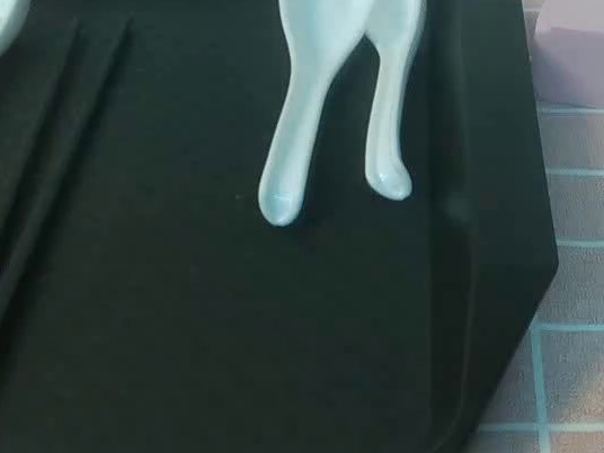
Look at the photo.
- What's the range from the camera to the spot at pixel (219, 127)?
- 0.387 metres
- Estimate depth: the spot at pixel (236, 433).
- 0.282 metres
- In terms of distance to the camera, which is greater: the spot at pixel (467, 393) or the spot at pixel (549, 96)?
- the spot at pixel (549, 96)
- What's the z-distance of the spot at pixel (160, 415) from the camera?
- 0.289 metres
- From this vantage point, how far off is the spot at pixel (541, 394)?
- 0.282 metres
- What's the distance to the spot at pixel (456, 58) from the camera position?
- 0.361 metres
